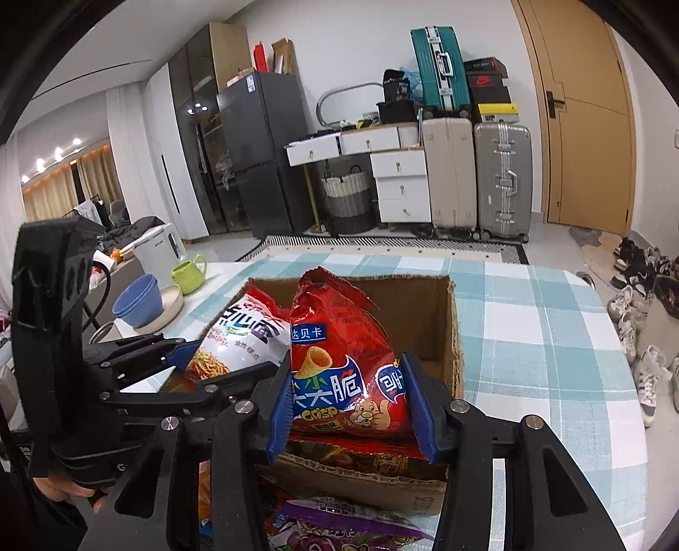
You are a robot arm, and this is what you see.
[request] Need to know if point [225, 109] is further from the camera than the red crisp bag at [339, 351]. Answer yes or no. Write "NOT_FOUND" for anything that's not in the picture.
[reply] Yes.
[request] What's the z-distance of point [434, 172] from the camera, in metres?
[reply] 1.5 m.
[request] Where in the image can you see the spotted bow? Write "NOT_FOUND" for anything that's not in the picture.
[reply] NOT_FOUND
